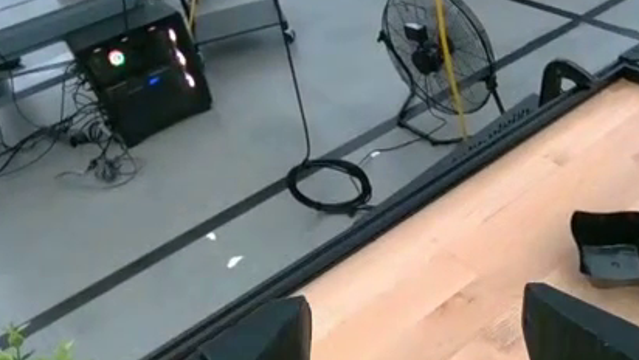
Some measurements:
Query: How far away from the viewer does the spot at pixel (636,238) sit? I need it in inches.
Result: Approximately 18.4 inches
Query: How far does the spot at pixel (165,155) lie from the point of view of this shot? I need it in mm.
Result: Approximately 2432 millimeters
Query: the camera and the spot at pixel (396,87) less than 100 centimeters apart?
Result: Nope
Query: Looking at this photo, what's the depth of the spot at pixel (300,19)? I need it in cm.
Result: Approximately 339.7 centimeters
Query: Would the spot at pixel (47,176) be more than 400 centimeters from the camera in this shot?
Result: Nope
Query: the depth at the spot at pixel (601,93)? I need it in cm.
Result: Approximately 69.7 centimeters
